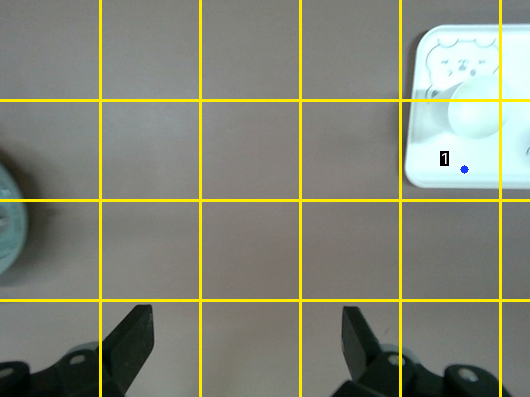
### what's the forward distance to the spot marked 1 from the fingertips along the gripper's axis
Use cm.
32.0 centimetres.

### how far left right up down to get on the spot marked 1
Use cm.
Right by 30.4 centimetres; up by 8.4 centimetres.

